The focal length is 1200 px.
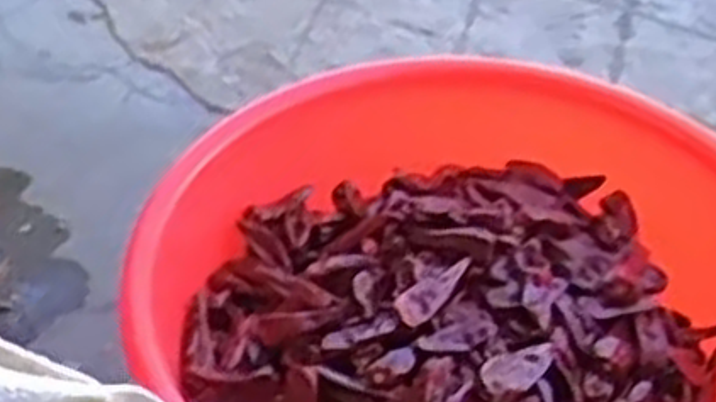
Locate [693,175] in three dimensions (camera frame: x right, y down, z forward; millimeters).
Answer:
(282, -21, 1033)

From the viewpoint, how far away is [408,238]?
42.67 inches

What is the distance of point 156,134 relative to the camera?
1352 mm

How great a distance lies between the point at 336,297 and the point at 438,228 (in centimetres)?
11.3

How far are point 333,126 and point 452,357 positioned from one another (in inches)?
11.21

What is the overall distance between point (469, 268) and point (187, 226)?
0.288 metres

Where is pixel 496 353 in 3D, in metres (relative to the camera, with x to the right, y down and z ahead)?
(0.113, 0.126, 0.988)

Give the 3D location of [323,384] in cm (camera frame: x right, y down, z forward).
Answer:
(-2.9, 15.3, 99.3)

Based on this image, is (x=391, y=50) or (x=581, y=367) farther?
(x=391, y=50)

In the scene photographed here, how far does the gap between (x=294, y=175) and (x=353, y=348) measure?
24.3 centimetres

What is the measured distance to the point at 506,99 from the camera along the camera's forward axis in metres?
1.124

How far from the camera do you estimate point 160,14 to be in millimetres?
1452

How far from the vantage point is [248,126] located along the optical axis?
3.777 feet

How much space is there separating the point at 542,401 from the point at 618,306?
0.116 metres

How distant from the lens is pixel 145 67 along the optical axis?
1420 millimetres

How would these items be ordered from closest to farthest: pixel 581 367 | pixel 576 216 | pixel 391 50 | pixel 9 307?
1. pixel 581 367
2. pixel 576 216
3. pixel 9 307
4. pixel 391 50

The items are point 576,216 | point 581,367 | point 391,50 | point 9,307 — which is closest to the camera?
point 581,367

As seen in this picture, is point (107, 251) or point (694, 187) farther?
point (107, 251)

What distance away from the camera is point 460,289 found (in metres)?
1.035

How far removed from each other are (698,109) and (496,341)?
428 mm

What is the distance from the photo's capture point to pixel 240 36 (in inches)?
56.71

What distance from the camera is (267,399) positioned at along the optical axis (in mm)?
1030
